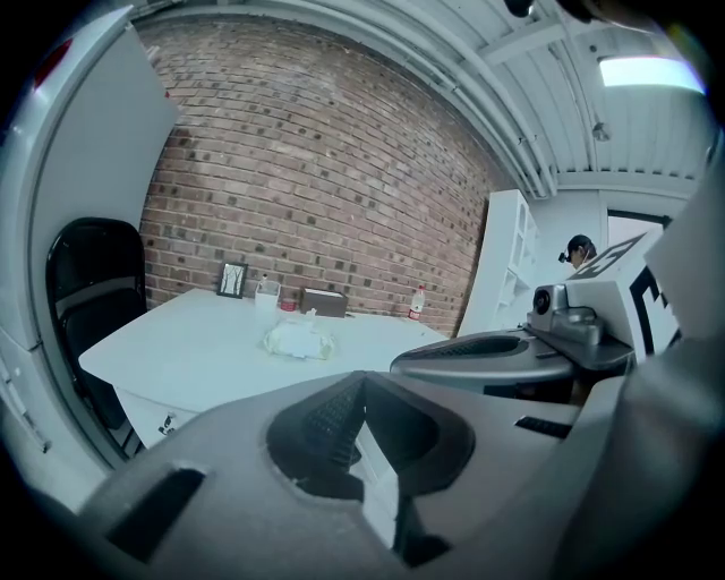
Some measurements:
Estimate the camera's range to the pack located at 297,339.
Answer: Maybe 37.3 centimeters.
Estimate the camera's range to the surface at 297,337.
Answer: Maybe 37.5 centimeters.
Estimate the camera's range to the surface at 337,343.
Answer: Maybe 51.7 centimeters.
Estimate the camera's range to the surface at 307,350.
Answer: Maybe 37.0 centimeters.
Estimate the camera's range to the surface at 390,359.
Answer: Maybe 49.8 centimeters.
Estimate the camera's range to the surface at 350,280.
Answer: Maybe 88.1 centimeters.
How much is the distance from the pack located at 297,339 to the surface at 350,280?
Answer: Best guess: 53.9 centimeters.
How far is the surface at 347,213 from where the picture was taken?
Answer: It's 79.8 centimeters away.
